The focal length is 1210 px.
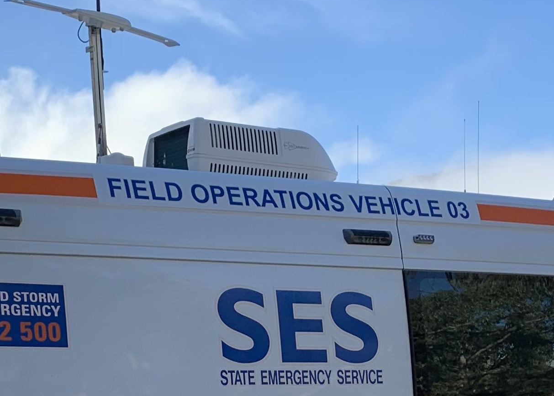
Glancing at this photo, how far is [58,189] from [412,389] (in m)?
2.19

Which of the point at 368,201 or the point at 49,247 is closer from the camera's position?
the point at 49,247

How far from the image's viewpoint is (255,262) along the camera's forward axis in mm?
6144

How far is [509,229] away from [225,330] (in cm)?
205

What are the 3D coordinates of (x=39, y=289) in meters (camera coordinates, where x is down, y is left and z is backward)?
(0.42, 1.09, -5.53)

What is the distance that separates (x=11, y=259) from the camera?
5499mm

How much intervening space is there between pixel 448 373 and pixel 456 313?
35cm

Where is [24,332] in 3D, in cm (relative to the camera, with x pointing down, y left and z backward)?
(61, 115, -543)

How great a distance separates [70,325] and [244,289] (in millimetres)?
965

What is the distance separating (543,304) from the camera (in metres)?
7.10

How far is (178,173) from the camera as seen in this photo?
6148 millimetres

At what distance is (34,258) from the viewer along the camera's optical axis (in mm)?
5556

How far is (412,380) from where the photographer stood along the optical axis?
648cm

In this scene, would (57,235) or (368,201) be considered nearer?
(57,235)

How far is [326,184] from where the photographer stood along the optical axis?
21.7ft

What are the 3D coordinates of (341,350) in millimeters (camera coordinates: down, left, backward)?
(794, -337, -6280)

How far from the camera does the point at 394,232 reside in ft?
21.9

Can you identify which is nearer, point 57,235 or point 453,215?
point 57,235

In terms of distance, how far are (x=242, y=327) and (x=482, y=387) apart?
156 centimetres

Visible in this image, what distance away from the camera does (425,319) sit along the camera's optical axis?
21.7ft

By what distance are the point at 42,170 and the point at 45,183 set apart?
83 millimetres
